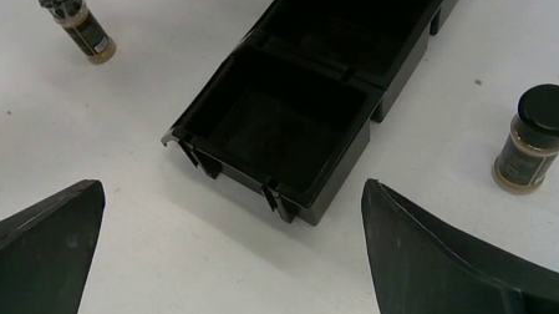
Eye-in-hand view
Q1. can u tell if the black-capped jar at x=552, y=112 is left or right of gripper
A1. right

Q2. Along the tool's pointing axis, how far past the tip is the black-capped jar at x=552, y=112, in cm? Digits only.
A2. 14.5

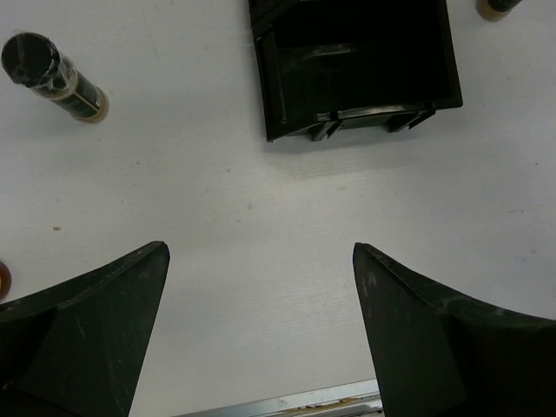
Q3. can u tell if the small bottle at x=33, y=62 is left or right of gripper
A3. left

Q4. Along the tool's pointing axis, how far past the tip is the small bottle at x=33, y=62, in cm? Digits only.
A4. 16.8

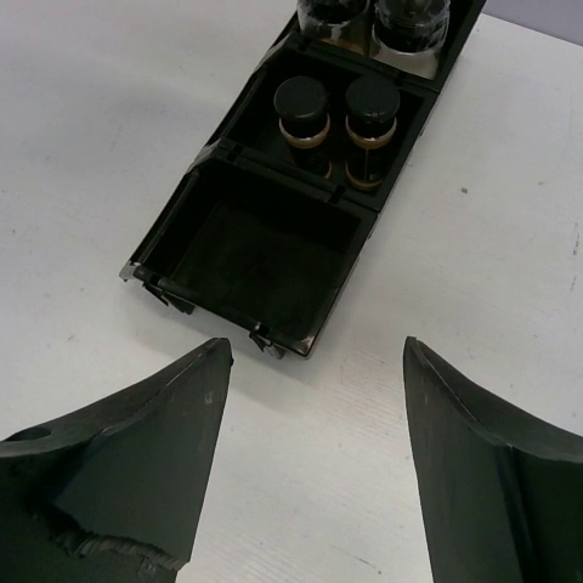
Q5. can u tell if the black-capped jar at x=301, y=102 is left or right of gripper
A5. left

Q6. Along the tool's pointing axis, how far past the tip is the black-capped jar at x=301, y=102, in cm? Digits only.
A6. 25.2

